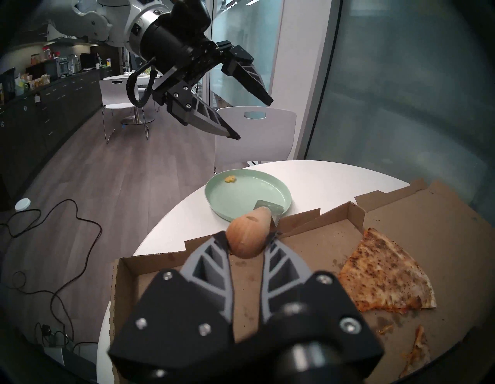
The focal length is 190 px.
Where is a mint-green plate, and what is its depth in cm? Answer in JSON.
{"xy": [241, 195], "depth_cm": 41.6}
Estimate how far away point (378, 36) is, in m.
0.660
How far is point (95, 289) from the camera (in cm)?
86.2
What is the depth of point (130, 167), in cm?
189.6
